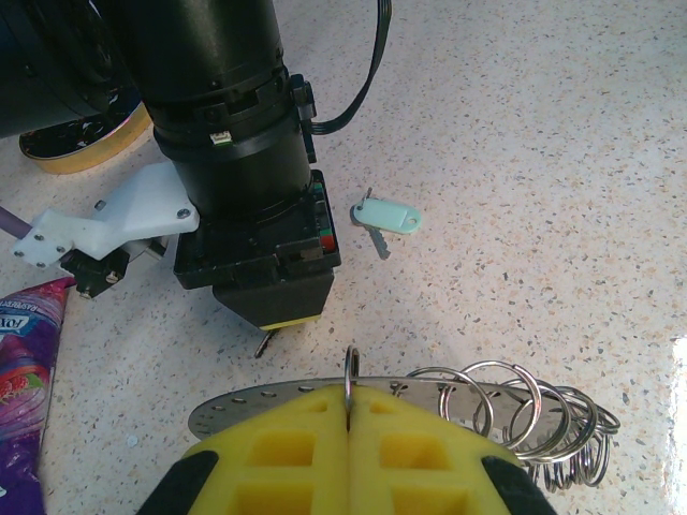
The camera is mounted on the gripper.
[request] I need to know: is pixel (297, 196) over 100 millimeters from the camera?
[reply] Yes
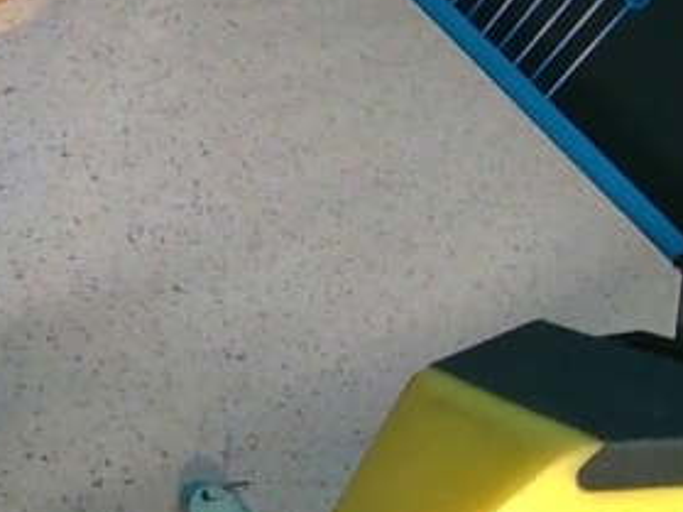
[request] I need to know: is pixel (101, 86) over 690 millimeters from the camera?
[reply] No
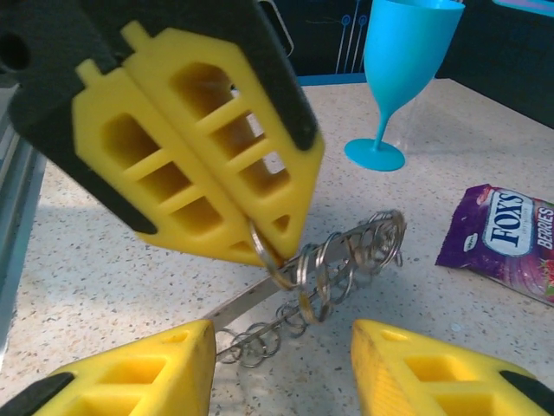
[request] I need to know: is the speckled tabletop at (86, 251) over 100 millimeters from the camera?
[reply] Yes
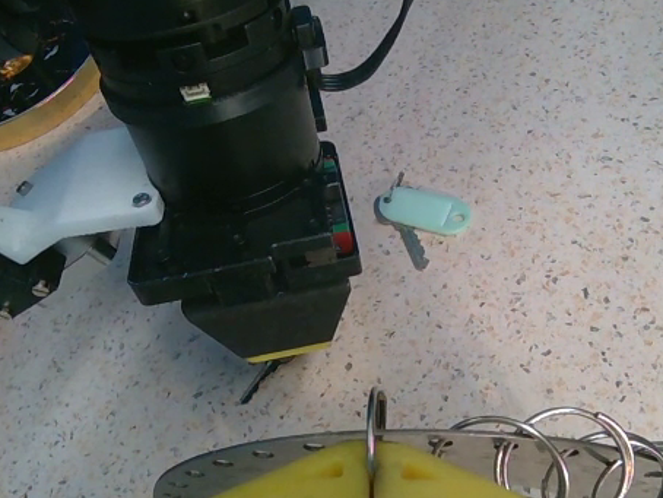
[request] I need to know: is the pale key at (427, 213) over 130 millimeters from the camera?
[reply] Yes
